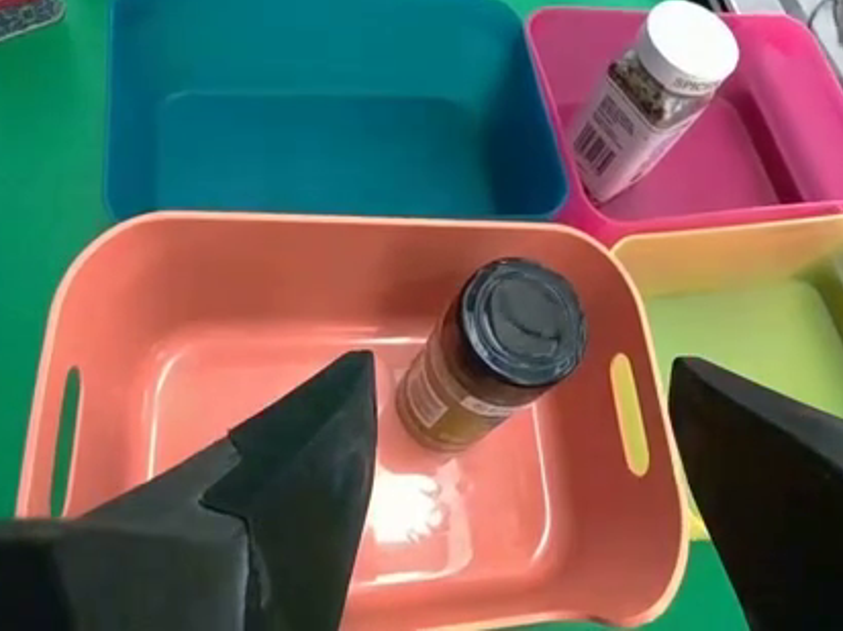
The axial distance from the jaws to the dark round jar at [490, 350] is 8.9cm.
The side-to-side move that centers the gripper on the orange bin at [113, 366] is 14.0cm left.
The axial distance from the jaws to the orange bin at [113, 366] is 11.8cm.
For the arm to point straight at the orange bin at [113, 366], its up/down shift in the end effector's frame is 6.4cm down.
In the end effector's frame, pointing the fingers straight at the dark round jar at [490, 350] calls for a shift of 0.3cm left and 4.1cm down.
